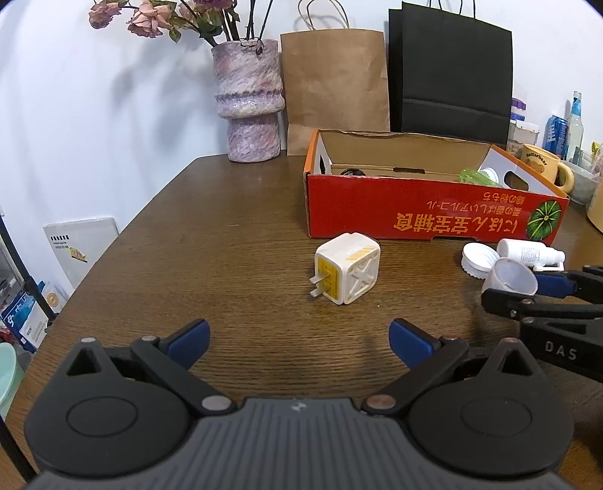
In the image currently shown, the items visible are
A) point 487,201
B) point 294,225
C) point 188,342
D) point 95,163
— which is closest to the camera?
point 188,342

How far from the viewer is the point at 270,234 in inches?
12.02

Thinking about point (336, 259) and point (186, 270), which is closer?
point (336, 259)

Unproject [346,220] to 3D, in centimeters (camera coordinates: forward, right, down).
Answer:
(27.5, 4.5, -3.1)

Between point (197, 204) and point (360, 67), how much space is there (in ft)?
1.286

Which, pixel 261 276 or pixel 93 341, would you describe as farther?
pixel 261 276

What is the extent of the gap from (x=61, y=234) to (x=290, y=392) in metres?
1.075

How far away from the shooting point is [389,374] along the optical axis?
16.2 centimetres

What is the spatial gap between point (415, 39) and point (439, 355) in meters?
0.531

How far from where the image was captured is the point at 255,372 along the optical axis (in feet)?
0.558

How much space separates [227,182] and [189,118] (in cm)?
27.7

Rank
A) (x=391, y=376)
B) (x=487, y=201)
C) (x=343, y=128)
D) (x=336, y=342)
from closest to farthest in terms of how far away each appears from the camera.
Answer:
(x=391, y=376) < (x=336, y=342) < (x=487, y=201) < (x=343, y=128)

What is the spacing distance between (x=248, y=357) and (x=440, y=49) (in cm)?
56.6

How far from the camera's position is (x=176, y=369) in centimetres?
7.2

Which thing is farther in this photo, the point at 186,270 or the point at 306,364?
the point at 186,270

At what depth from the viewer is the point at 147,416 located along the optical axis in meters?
0.048

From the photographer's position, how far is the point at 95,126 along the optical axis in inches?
22.16

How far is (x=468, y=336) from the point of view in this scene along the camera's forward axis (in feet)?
0.583

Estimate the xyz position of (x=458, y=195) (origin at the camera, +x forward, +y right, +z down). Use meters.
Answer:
(0.242, 0.156, -0.056)

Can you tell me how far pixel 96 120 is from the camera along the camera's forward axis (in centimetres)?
55.2

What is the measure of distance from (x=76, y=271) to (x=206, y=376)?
3.530ft

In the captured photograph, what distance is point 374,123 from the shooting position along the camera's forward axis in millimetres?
496

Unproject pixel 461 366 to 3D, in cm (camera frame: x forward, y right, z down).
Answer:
(7.8, 5.4, 3.9)
